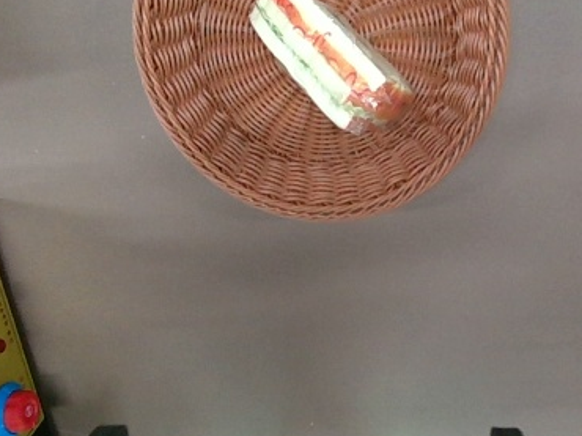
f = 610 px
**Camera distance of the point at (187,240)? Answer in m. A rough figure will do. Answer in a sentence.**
The point at (187,240) sits 0.62 meters from the camera.

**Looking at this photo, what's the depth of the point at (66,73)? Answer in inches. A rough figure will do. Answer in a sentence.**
Seen from the camera, the point at (66,73) lies at a depth of 23 inches.

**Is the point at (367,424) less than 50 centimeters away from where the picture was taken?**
no

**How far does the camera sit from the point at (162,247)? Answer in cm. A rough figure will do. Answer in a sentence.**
Looking through the camera, the point at (162,247) is about 62 centimeters away.

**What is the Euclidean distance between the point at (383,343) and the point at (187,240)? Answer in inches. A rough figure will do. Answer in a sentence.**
The 3D distance between the point at (383,343) and the point at (187,240) comes to 9 inches.

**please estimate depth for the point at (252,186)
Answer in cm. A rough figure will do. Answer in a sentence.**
The z-distance from the camera to the point at (252,186) is 54 centimeters.

